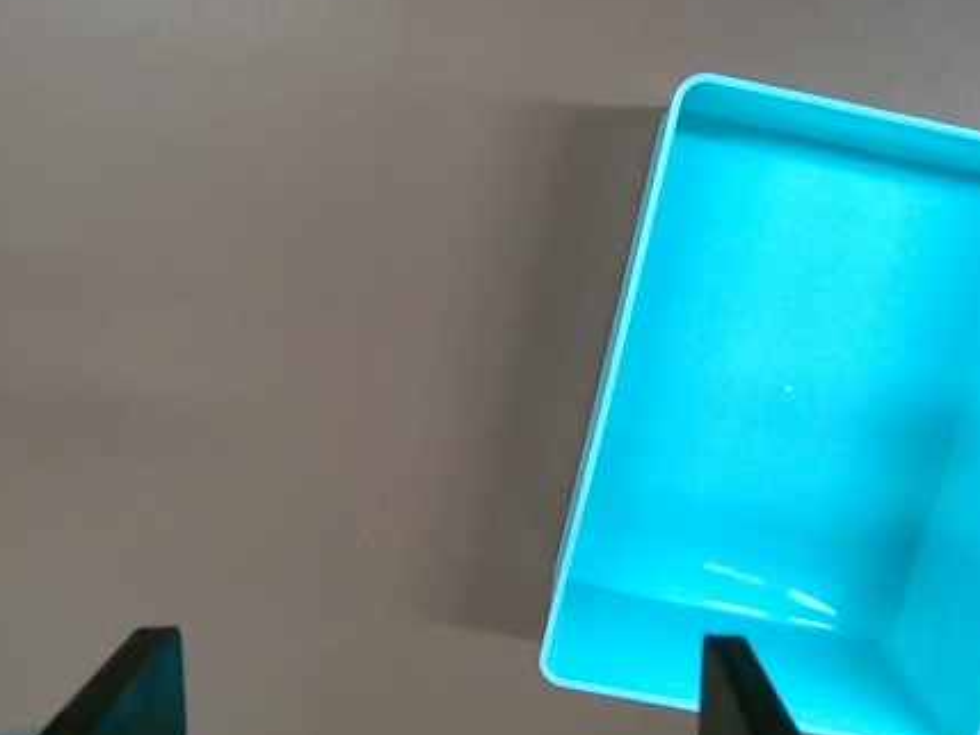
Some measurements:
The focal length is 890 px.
Measured along the approach axis, the fingertips are short of the bin seen at (864, 432) by 14 in.
The side offset from the fingertips to the bin seen at (864, 432) works out to 9 in right.
